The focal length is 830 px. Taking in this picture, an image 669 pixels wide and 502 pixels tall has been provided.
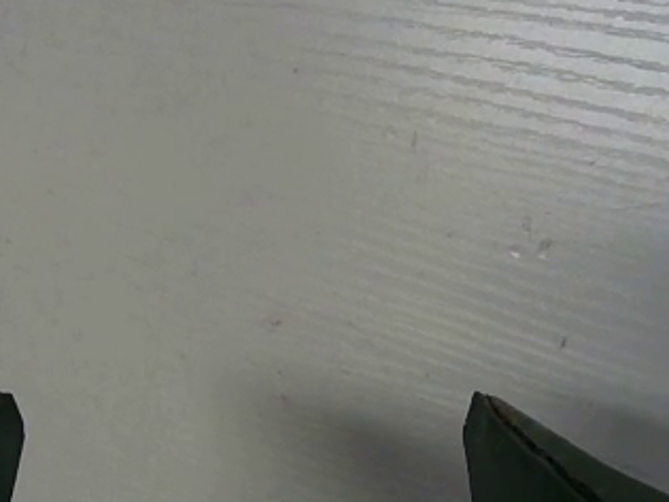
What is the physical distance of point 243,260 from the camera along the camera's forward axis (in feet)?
0.764

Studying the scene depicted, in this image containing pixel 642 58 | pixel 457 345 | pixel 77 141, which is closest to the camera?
pixel 642 58

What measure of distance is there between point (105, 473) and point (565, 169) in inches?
6.59

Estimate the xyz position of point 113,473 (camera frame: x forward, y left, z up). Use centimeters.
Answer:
(25.8, 7.1, -7.1)

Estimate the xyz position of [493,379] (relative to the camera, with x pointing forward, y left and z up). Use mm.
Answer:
(205, -39, -32)

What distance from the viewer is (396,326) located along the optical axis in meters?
0.215

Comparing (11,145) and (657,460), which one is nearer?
(657,460)

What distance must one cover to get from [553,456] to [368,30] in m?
0.132

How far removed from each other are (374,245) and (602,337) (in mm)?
60

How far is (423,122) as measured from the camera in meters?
0.209

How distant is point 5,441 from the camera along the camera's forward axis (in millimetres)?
137

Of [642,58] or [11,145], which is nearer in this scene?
[642,58]

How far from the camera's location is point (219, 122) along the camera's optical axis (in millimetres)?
233

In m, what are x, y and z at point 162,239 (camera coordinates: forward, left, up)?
(0.244, 0.051, 0.003)

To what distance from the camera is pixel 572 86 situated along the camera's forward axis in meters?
0.194

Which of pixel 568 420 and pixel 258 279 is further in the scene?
pixel 258 279

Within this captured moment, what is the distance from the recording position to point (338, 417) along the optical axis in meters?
0.223

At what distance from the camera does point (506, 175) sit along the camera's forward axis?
201 millimetres

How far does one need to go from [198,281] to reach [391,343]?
0.061 metres

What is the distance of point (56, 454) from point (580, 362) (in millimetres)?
171

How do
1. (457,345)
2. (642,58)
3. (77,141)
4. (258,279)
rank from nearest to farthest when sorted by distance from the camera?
(642,58)
(457,345)
(258,279)
(77,141)

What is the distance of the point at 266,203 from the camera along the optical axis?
22.9 cm

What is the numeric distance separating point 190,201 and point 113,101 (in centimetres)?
4.0
